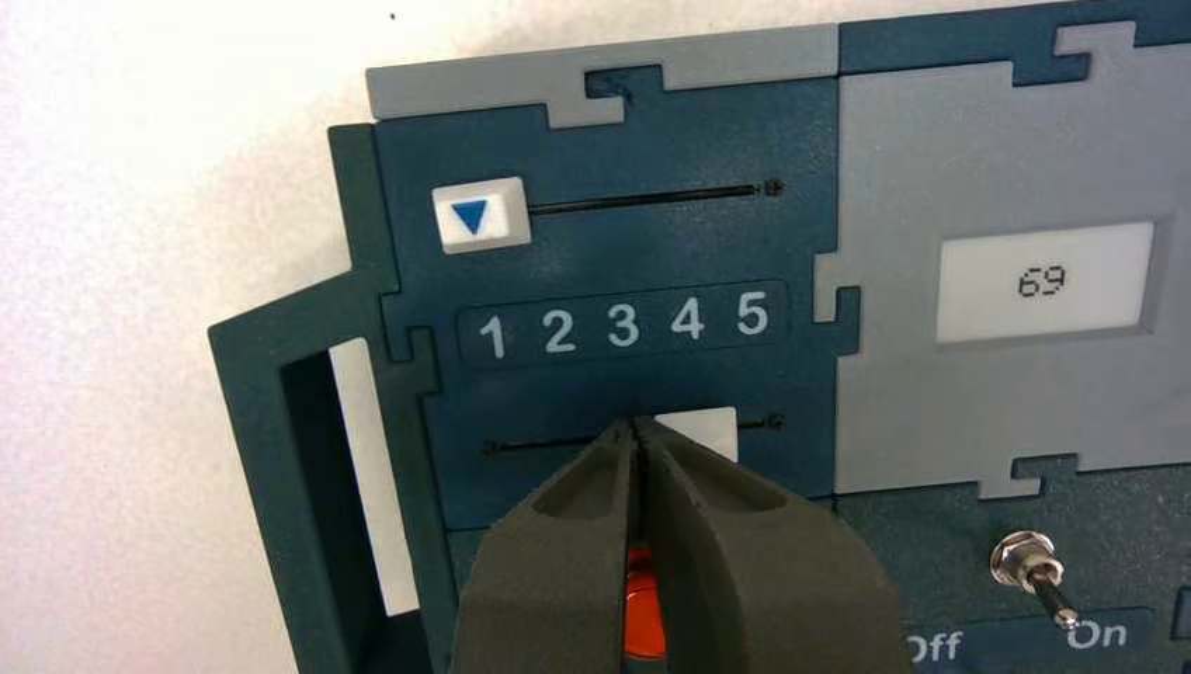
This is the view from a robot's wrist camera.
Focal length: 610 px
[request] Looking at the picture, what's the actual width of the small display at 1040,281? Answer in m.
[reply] It measures about 0.024 m.
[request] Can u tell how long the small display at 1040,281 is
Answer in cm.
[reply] 4.8 cm end to end.
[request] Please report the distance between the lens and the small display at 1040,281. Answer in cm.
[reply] Estimated at 14.1 cm.
